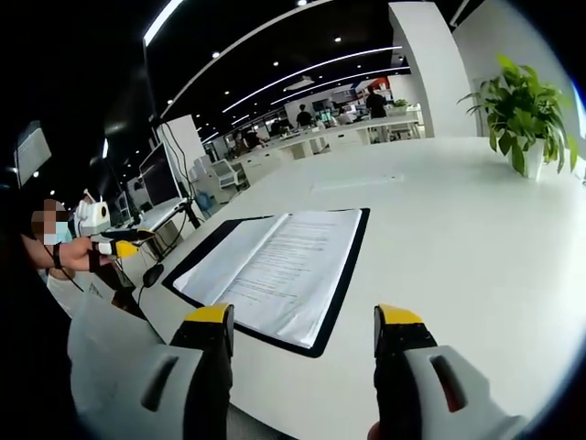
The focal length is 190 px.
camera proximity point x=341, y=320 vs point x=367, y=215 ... Point x=341, y=320.
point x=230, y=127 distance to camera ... 496.9 cm.
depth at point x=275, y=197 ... 67.5 cm.
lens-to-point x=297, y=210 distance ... 51.4 cm.
